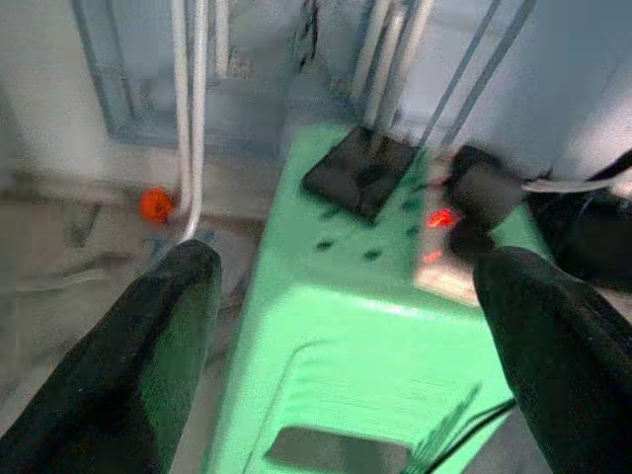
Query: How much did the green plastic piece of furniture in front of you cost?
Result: I can't tell its price from a photo.
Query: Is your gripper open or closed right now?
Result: It's open
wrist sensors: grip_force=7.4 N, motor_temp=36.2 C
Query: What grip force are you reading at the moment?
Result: 7.4 N
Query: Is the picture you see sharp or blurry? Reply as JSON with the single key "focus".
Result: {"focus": "blurry"}
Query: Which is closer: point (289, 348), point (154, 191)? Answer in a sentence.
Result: Between point (289, 348) and point (154, 191), the one more in the foreground is point (289, 348).
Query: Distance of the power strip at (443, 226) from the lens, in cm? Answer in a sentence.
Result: From where the picture was taken, the power strip at (443, 226) is about 33.1 cm away.
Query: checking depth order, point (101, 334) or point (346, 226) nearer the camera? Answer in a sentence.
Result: Of point (101, 334) and point (346, 226), the camera is closer to point (101, 334).
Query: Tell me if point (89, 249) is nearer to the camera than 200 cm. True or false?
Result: True
